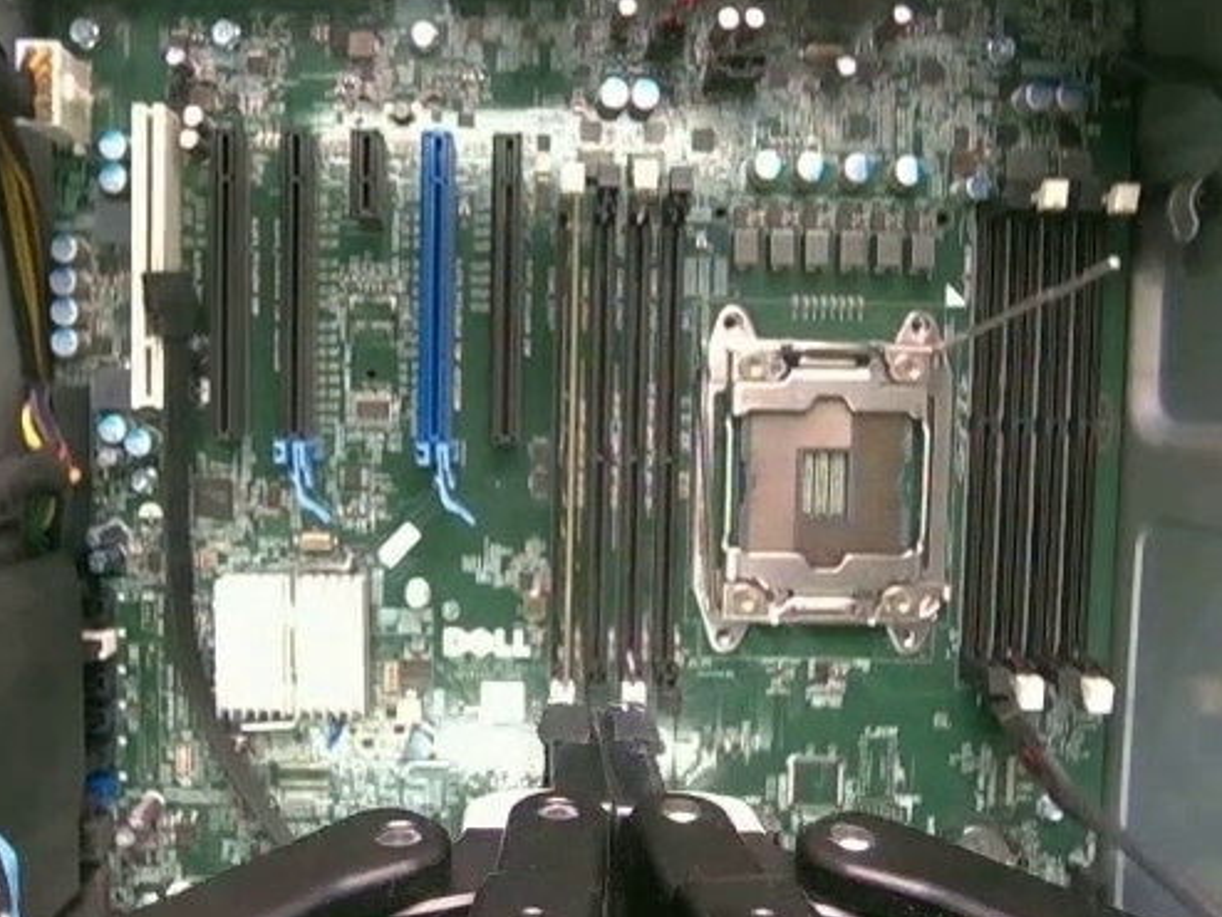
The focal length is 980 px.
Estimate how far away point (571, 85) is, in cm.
28.8
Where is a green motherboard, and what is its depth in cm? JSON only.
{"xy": [397, 608], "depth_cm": 29.5}
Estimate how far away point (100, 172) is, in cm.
28.2
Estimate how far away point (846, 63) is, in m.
0.277
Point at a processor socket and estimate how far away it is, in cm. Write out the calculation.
Position in the image: (821, 477)
Edge pixels: (819, 623), (826, 343)
Size in the image = sqrt((826 - 819)**2 + (623 - 343)**2) = 280 px
True size ~ 8.3 cm
Depth = focal length * true size / size in the image = 980 * 8.3 / 280 = 29.1 cm
